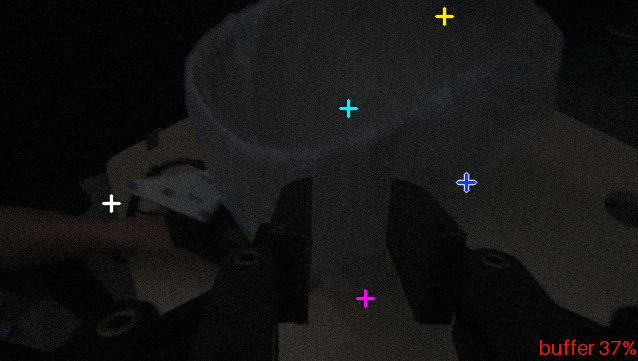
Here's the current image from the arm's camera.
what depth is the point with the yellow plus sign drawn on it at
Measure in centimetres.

24.7 cm

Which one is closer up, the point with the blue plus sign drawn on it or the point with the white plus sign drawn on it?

the point with the blue plus sign drawn on it

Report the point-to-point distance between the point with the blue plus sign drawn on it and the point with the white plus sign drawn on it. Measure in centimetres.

153.5 cm

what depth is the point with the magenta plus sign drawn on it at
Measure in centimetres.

34.6 cm

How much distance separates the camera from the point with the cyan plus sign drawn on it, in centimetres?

37.9 cm

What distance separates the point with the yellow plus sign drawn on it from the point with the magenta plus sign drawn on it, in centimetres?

27.3 cm

